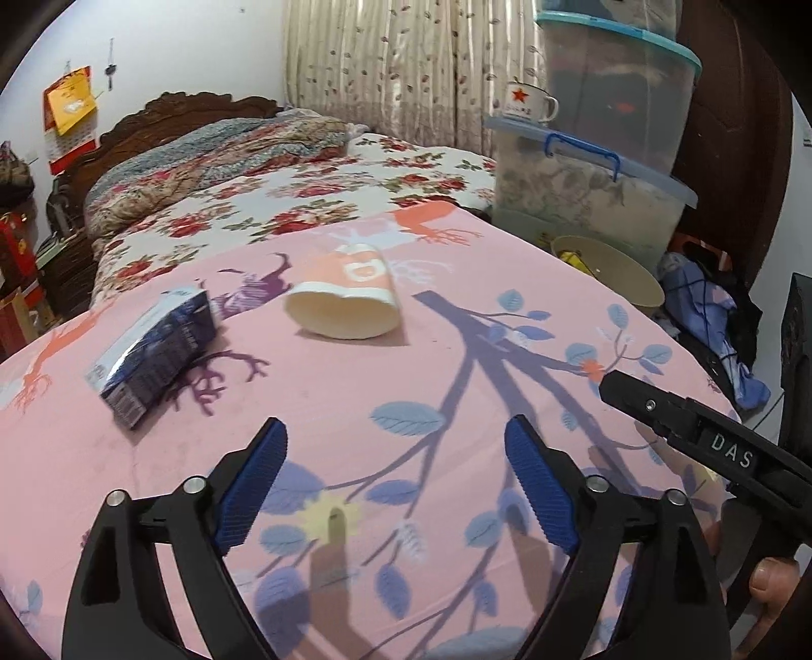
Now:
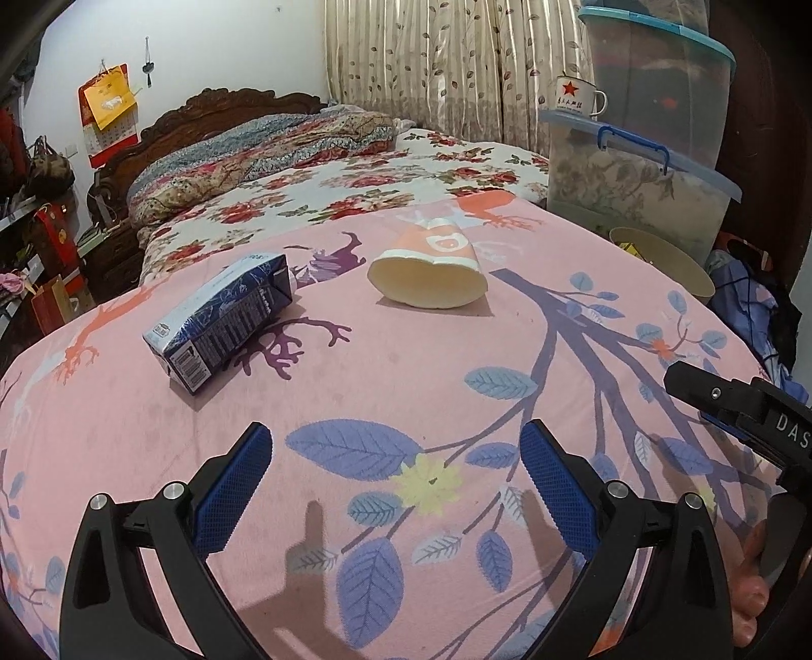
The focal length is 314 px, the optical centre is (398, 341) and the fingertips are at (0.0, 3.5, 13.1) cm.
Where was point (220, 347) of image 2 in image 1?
[151, 385]
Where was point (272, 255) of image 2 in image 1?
[195, 292]
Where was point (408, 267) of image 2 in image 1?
[321, 300]
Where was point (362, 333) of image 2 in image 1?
[278, 367]
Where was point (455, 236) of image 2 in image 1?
[374, 262]
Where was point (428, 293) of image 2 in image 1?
[343, 324]
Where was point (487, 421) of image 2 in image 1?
[389, 458]
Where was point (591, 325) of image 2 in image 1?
[515, 350]
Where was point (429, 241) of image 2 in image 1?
[346, 270]
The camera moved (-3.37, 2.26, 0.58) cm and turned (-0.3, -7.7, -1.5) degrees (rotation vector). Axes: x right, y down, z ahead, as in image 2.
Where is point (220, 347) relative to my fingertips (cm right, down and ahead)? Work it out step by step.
In image 1: (151, 385)
Lens distortion: too large to triangulate
Depth ≈ 19.4 cm
Right of the camera ≈ -12.4 cm
Down from the camera ≈ 0.4 cm
Offset = (right, down, depth) - fingertips = (-12.4, 0.4, 19.4) - (0.0, 3.5, 13.1) = (-12.4, -3.1, 6.3) cm
Between the fingers? no
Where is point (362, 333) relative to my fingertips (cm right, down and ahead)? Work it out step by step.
In image 1: (278, 367)
Lens distortion: too large to triangulate
Depth ≈ 23.1 cm
Right of the camera = (x - centre x) * depth / focal length = (362 - 398) * 23.1 / 314 = -2.6 cm
Down from the camera = (y - centre y) * depth / focal length = (333 - 341) * 23.1 / 314 = -0.6 cm
Offset = (right, down, depth) - fingertips = (-2.6, -0.6, 23.1) - (0.0, 3.5, 13.1) = (-2.6, -4.1, 10.0) cm
Between the fingers? no
